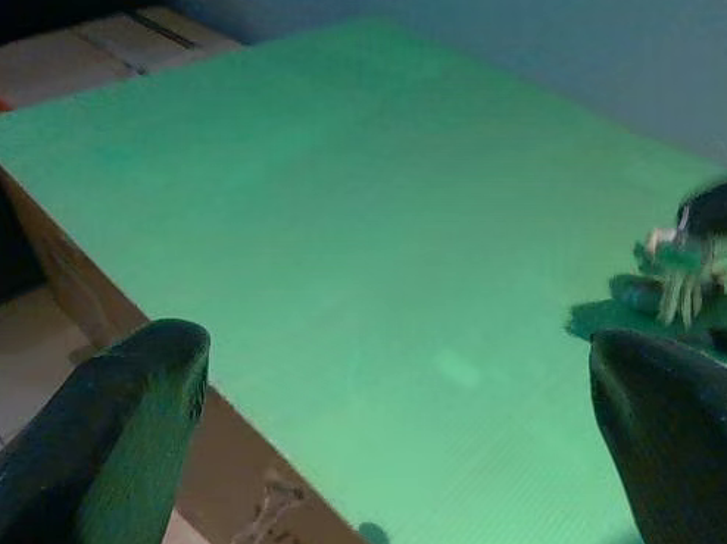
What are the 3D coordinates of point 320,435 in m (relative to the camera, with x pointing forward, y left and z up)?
(0.272, 0.020, -0.077)

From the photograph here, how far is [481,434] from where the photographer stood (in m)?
0.283

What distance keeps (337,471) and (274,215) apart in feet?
0.616

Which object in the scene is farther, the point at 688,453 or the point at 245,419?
the point at 245,419

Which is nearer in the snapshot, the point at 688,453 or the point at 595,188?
the point at 688,453

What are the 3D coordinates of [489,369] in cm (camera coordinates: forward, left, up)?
(31.3, -6.7, -5.3)

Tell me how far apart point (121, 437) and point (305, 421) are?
21.9 centimetres

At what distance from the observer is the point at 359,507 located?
9.80 inches

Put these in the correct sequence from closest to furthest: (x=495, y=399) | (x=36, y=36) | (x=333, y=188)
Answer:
(x=495, y=399) < (x=333, y=188) < (x=36, y=36)

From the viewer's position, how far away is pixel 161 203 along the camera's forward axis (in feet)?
1.268

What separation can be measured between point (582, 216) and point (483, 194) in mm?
71

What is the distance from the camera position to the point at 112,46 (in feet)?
2.610

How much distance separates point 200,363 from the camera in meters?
0.095

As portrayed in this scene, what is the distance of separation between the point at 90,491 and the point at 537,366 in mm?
288

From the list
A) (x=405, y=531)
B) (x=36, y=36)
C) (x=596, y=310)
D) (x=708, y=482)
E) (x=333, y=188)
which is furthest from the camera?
(x=36, y=36)

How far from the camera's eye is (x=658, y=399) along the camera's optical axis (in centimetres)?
8.0

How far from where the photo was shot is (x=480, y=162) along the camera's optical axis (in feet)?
1.541

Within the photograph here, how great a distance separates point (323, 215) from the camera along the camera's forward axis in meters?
0.397

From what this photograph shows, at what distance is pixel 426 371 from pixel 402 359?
1.4 centimetres

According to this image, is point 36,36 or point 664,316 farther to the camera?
point 36,36

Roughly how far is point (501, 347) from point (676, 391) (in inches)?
9.99

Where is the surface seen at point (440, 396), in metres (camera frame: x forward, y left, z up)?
(0.297, -0.039, -0.063)

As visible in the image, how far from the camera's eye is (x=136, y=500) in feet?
0.233
